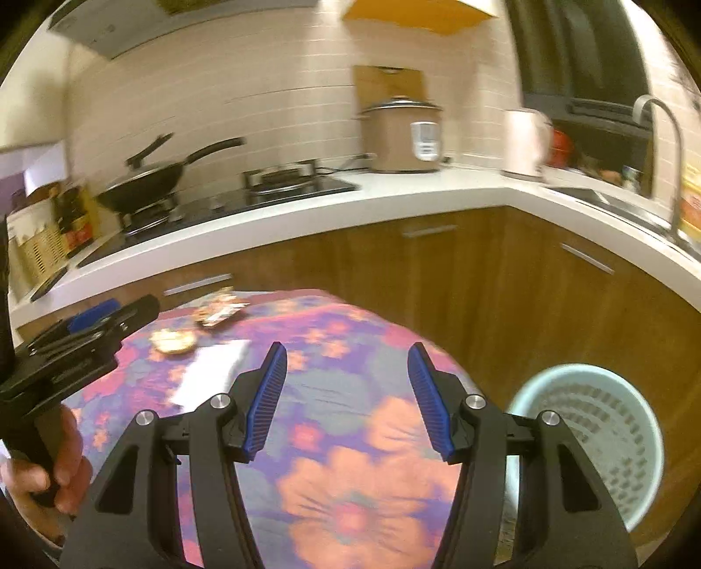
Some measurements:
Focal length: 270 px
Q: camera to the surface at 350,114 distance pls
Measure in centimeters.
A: 90.8 centimeters from the camera.
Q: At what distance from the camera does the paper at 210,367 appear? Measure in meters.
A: Around 0.273 meters.
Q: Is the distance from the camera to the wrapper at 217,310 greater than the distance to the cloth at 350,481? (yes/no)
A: Yes.
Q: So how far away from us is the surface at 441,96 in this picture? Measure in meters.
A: About 0.956 meters.
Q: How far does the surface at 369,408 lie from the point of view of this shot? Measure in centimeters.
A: Estimated at 22.7 centimeters.
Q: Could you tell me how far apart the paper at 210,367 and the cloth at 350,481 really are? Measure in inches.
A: They're about 7.9 inches apart.
